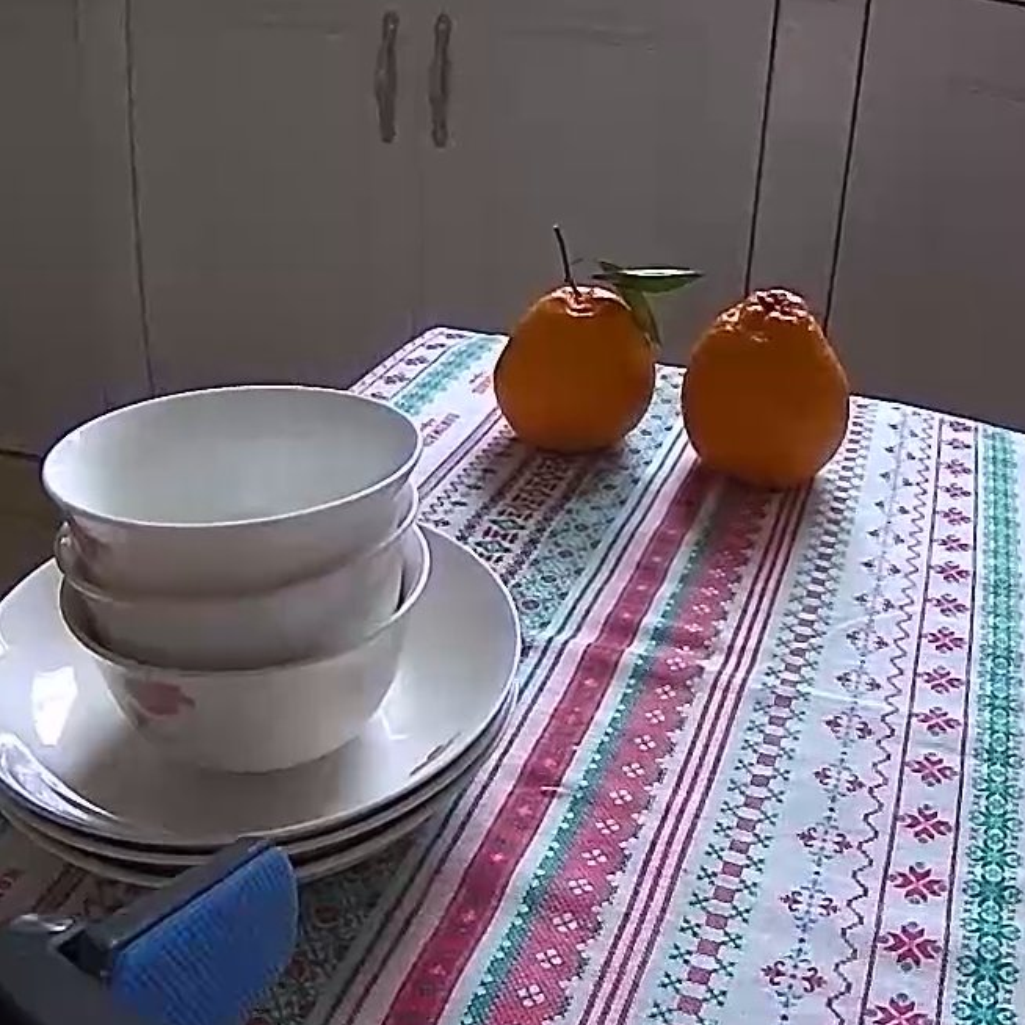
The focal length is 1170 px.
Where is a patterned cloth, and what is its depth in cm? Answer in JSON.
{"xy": [728, 916], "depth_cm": 33.7}
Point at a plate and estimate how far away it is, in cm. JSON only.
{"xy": [39, 717], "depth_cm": 33.7}
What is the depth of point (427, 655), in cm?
38.1
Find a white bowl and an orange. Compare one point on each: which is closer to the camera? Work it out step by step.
White bowl: pixel (213, 491), depth ~ 35.2 cm
Orange: pixel (762, 398), depth ~ 53.6 cm
Comparison: 35.2 < 53.6
Closer to the camera: white bowl
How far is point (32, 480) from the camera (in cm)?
149.0
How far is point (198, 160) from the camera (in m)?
1.222
